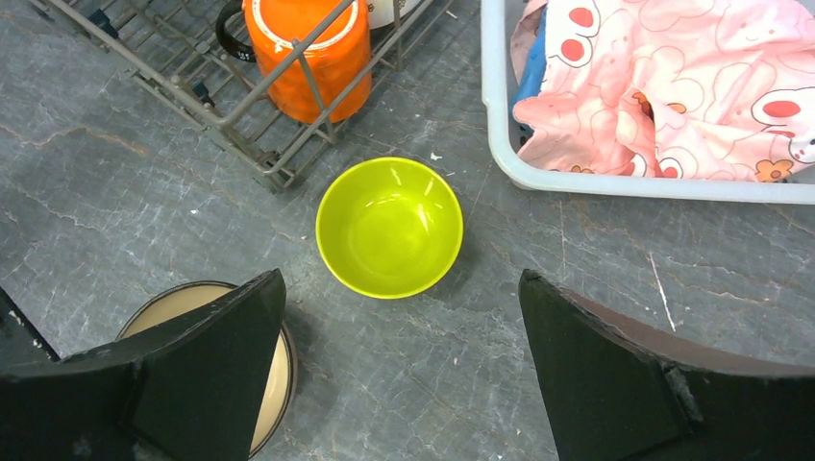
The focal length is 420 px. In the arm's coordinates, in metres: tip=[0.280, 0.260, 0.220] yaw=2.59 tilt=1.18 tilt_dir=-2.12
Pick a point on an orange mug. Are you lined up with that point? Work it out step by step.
Orange mug: at (281, 19)
Spot straight below the gripper: (404, 323)
Offset right in the image: about -0.081 m
Offset up in the image: about 0.186 m
Image right, in the arm's axes = (cos(yaw), sin(yaw)) = (cos(2.59), sin(2.59)) = (-0.852, 0.524)
Image up, in the arm's axes = (-sin(yaw), cos(yaw)) = (-0.524, -0.852)
Move = offset right * image right + offset up * image up = -0.081 * (-0.852, 0.524) + 0.186 * (-0.524, -0.852) = (-0.028, -0.201) m
New position = tip + move = (0.280, 0.260) + (-0.028, -0.201) = (0.252, 0.059) m
Length of the move = sqrt((-0.028)^2 + (-0.201)^2) = 0.203 m
Lined up (within 0.02 m)? 0.203 >= 0.02, so no
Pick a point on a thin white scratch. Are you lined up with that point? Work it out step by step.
Thin white scratch: at (649, 254)
Spot straight below the gripper: (404, 323)
Offset right in the image: about 0.216 m
Offset up in the image: about 0.061 m
Image right, in the arm's axes = (cos(yaw), sin(yaw)) = (cos(2.59), sin(2.59)) = (-0.852, 0.524)
Image up, in the arm's axes = (-sin(yaw), cos(yaw)) = (-0.524, -0.852)
Move = offset right * image right + offset up * image up = 0.216 * (-0.852, 0.524) + 0.061 * (-0.524, -0.852) = (-0.216, 0.061) m
New position = tip + move = (0.280, 0.260) + (-0.216, 0.061) = (0.064, 0.321) m
Length of the move = sqrt((-0.216)^2 + 0.061^2) = 0.224 m
Lined up (within 0.02 m)? 0.224 >= 0.02, so no
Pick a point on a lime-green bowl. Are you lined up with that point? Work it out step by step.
Lime-green bowl: at (388, 213)
Spot straight below the gripper: (404, 323)
Offset right in the image: about -0.014 m
Offset up in the image: about 0.093 m
Image right, in the arm's axes = (cos(yaw), sin(yaw)) = (cos(2.59), sin(2.59)) = (-0.852, 0.524)
Image up, in the arm's axes = (-sin(yaw), cos(yaw)) = (-0.524, -0.852)
Move = offset right * image right + offset up * image up = -0.014 * (-0.852, 0.524) + 0.093 * (-0.524, -0.852) = (-0.037, -0.087) m
New position = tip + move = (0.280, 0.260) + (-0.037, -0.087) = (0.243, 0.173) m
Length of the move = sqrt((-0.037)^2 + (-0.087)^2) = 0.095 m
Lined up (within 0.02 m)? 0.095 >= 0.02, so no
